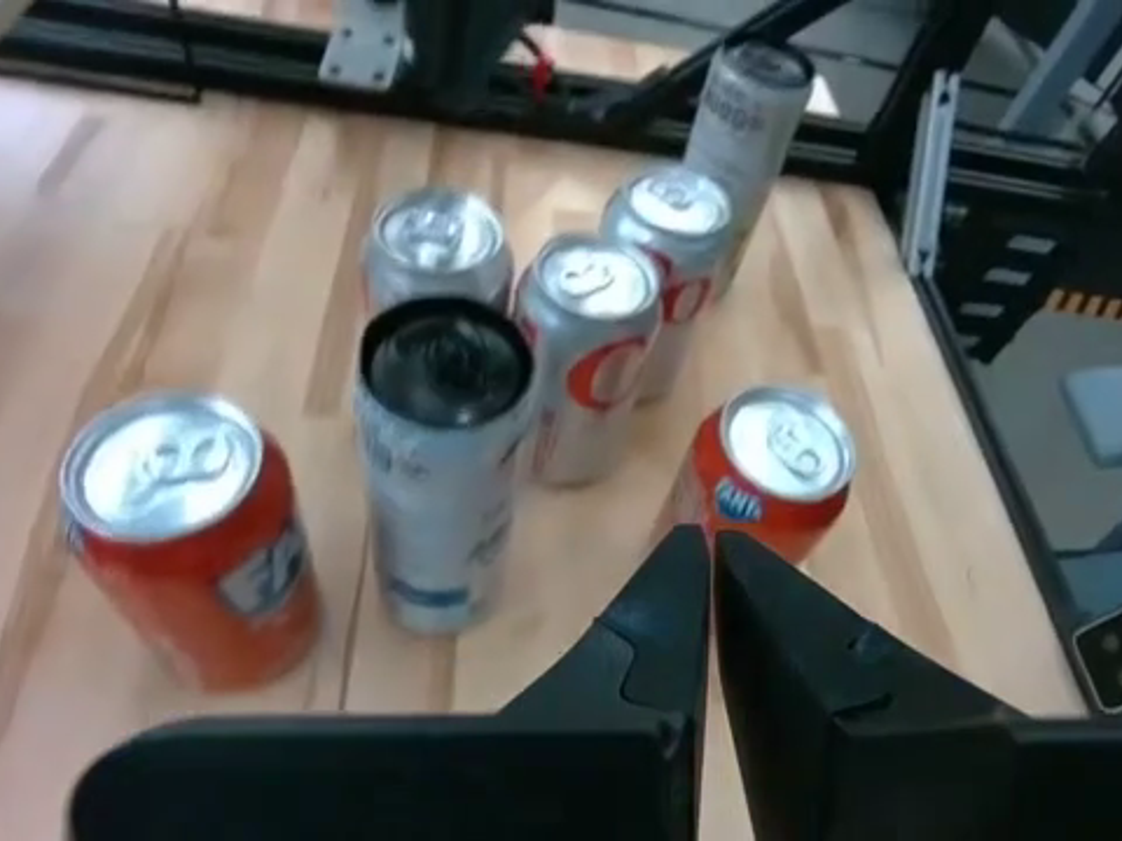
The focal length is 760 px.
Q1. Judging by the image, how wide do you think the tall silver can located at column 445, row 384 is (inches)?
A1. 1.9 inches wide.

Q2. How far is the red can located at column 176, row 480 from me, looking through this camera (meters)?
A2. I'd estimate 0.227 meters.

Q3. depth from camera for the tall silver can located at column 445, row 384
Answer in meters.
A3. It's roughly 0.228 meters from the lens.

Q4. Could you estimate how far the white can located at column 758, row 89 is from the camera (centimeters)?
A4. Its depth is about 39.7 centimeters.

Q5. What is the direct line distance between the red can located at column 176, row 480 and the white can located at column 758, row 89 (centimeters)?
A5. approx 32.8 centimeters

